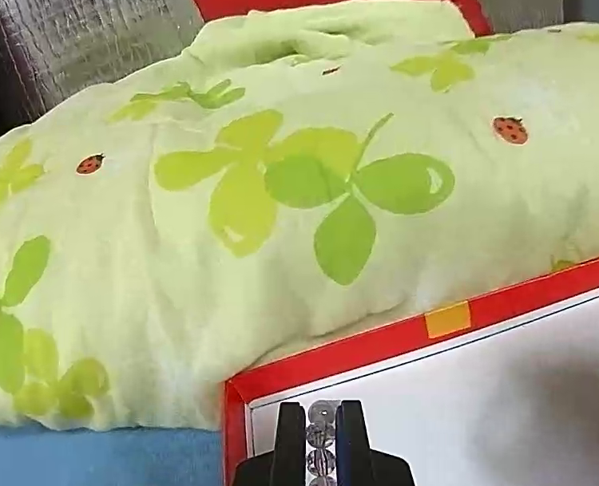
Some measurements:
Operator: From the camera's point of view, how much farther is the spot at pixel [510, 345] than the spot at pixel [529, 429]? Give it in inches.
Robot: approximately 1.6 inches
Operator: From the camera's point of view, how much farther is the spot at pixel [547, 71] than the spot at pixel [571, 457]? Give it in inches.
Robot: approximately 2.5 inches
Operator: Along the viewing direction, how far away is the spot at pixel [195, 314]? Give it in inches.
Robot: approximately 9.4 inches
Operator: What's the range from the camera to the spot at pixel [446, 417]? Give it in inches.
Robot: approximately 9.1 inches
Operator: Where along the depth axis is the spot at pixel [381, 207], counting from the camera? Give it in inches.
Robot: approximately 9.0 inches
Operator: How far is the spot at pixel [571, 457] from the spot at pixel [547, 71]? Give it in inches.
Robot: approximately 8.5 inches
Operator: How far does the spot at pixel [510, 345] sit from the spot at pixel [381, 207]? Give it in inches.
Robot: approximately 4.3 inches
